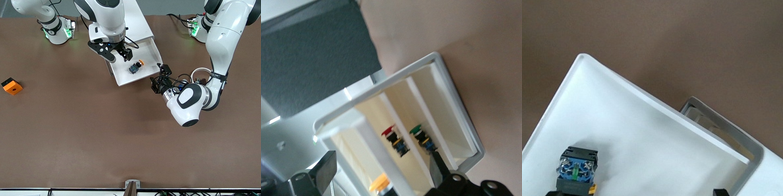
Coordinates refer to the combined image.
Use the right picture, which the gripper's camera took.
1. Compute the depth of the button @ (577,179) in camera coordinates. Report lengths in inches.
9.9 inches
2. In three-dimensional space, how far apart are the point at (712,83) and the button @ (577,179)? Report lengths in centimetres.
32.3 centimetres
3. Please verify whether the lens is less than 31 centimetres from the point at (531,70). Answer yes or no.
no
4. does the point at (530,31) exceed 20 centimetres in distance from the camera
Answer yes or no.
yes
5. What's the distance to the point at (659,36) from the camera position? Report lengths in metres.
0.464 metres
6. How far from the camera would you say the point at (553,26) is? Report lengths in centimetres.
44.7 centimetres
